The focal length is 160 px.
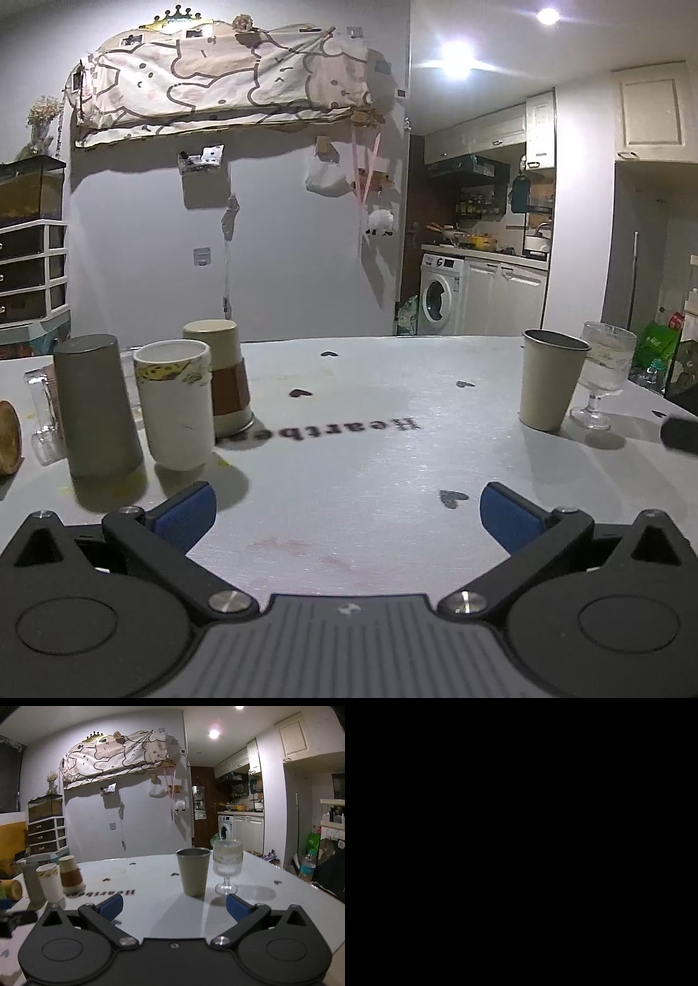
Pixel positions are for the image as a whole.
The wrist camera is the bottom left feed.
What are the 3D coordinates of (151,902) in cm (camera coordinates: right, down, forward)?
(-5.8, 11.0, 36.8)

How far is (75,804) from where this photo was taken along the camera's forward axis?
1.172m

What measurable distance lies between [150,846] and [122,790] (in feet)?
1.758

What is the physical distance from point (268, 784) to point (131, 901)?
2.005 meters

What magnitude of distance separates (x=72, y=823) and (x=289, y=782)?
88.47 inches

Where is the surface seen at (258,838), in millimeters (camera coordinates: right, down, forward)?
(1150, -231, 2035)

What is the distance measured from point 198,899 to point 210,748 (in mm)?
2651

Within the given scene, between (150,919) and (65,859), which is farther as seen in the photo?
(65,859)

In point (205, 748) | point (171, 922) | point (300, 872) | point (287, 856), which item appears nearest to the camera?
point (171, 922)

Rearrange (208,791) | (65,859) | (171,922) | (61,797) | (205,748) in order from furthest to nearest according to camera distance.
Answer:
1. (208,791)
2. (205,748)
3. (61,797)
4. (65,859)
5. (171,922)

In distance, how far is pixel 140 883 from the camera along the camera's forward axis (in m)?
0.471

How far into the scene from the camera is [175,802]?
1282mm

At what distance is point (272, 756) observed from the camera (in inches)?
53.14

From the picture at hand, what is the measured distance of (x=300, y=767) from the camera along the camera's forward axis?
1.132 metres

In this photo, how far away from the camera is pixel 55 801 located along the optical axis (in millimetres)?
1021

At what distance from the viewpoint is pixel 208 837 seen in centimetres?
355.7

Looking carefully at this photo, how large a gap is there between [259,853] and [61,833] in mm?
2354

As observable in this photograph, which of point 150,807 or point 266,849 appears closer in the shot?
point 150,807

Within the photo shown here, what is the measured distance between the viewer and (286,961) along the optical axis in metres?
0.039

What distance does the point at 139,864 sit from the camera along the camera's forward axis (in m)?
0.659

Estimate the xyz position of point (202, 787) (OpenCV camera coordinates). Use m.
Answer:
(0.582, -1.501, 3.304)

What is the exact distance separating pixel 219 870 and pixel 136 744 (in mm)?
1301
